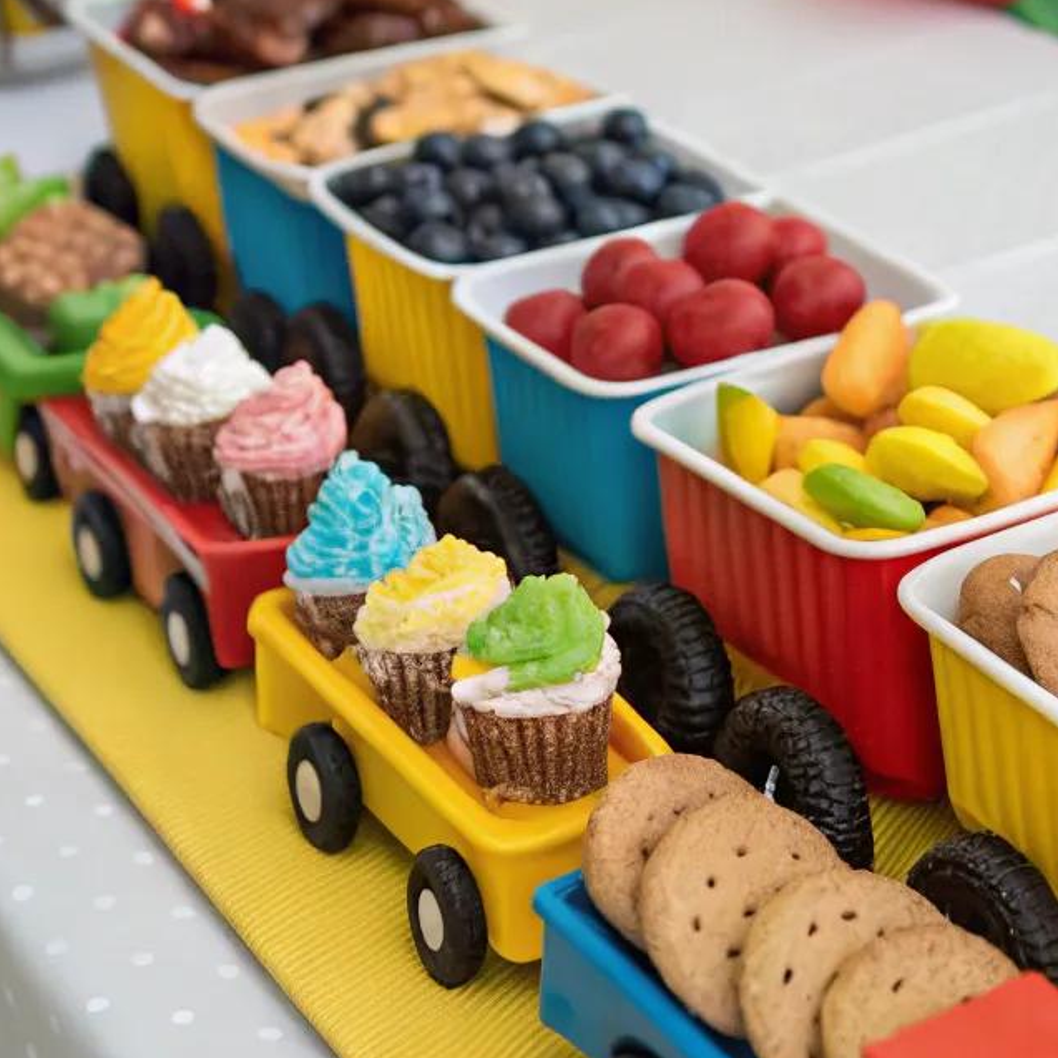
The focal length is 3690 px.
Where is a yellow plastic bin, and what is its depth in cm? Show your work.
Location: (434, 774)
Edge pixels: (249, 631), (577, 866)
Apparent span = sqrt((577 - 249)^2 + (866 - 631)^2) = 403 px
Physical span: about 13.3 cm
Distance from the camera = focal length * physical span / apparent span = 3690 * 13.3 / 403 = 121.8 cm
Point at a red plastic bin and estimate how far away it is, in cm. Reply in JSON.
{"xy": [854, 580], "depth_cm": 122.7}
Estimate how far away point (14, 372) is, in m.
1.416
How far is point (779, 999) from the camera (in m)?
1.107
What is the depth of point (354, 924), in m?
1.215
